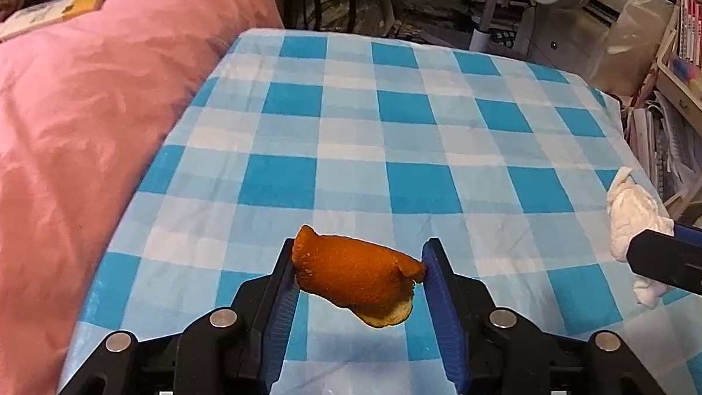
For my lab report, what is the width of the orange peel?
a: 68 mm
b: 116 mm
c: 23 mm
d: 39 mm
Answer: c
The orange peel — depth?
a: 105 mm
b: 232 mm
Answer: a
